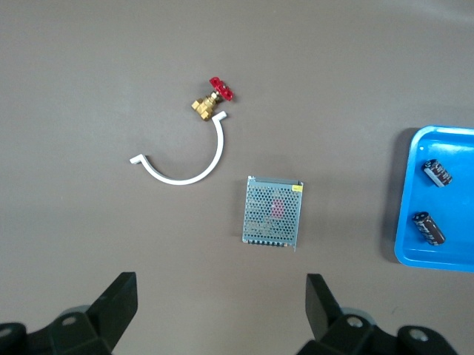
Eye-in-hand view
Operator: so is the brass valve left of the tool tip or what
Return a boolean.
Robot: true
Operator: How far do I need to slide sideways to line up with the white curved bracket in meters?
Robot: left: 0.032
Operator: What's the remaining forward stroke to the brass valve in meters?
Robot: 0.370
Operator: Robot, how far up or down in your own frame do you need to shift to line up with the brass valve in meters?
Robot: up: 0.164
Operator: For the tool to point directly at the white curved bracket, does it move up or down in the camera picture?
Robot: up
